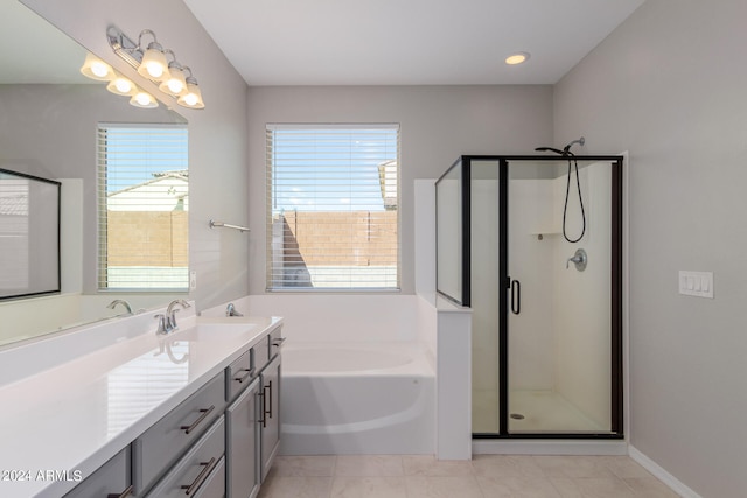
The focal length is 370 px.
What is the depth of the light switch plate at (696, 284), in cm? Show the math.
Endpoints: (678, 284), (713, 284)
Actual size ≈ 16.9 cm
Size in the image = 713 - 678 = 35 px
Depth = focal length · actual size / size in the image = 370 · 16.9 / 35 = 178.7 cm
